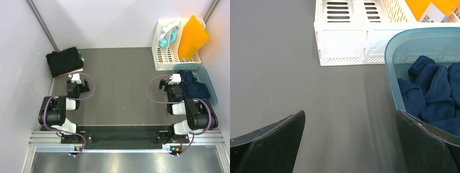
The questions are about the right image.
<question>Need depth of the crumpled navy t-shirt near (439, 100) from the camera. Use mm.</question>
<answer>In camera coordinates, the crumpled navy t-shirt near (439, 100) has a depth of 211 mm.</answer>
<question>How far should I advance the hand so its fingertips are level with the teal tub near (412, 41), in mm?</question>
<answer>The forward distance from the fingertips along the tool axis to the teal tub near (412, 41) is 152 mm.</answer>
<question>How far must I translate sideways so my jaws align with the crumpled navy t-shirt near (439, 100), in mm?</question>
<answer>The side offset from the fingertips to the crumpled navy t-shirt near (439, 100) works out to 124 mm to the right.</answer>
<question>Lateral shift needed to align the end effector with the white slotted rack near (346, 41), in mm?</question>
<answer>Laterally, the white slotted rack near (346, 41) lies away from the gripper tips by 9 mm to the left.</answer>
